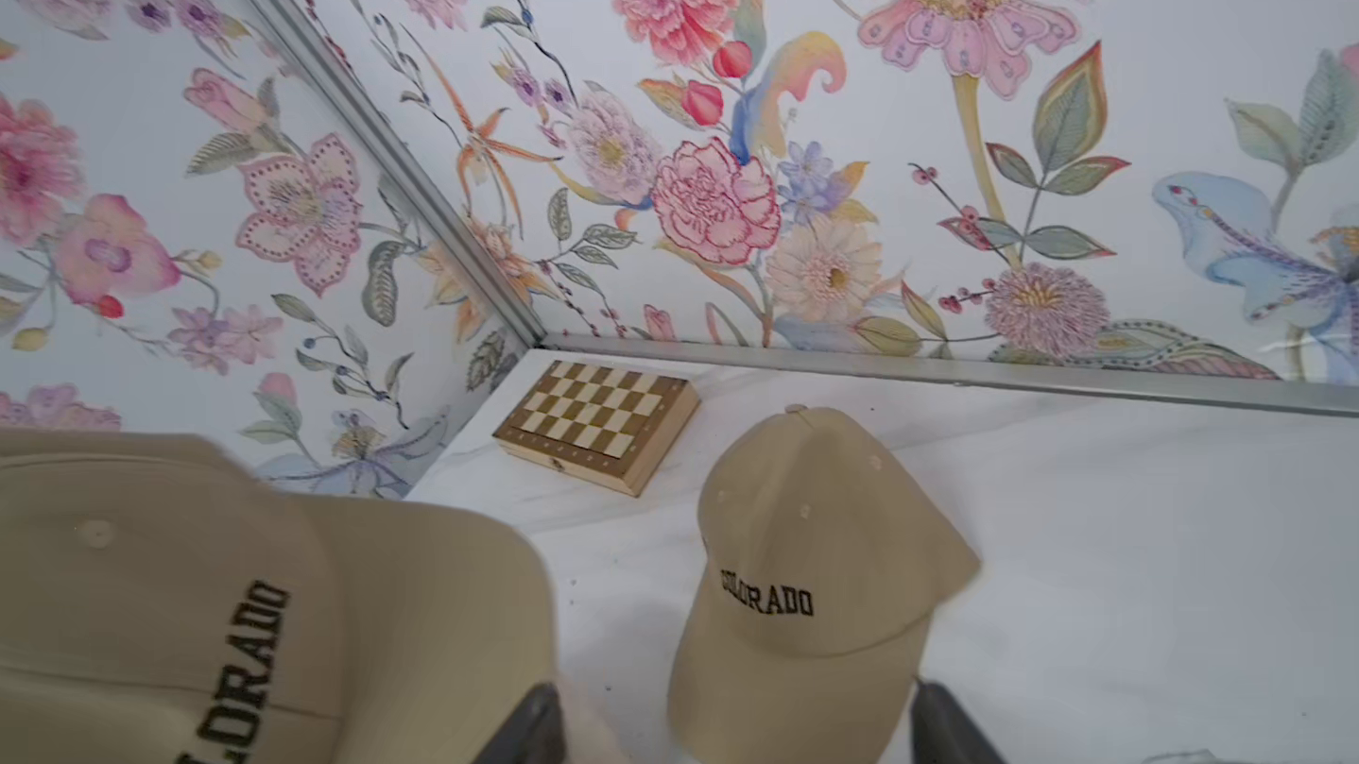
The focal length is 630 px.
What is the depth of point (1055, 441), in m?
0.46
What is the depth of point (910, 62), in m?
0.43
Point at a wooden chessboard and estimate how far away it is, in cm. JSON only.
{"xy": [599, 420], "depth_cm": 67.1}
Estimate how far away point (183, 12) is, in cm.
66.6
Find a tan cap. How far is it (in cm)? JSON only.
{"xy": [833, 550], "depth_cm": 40.6}
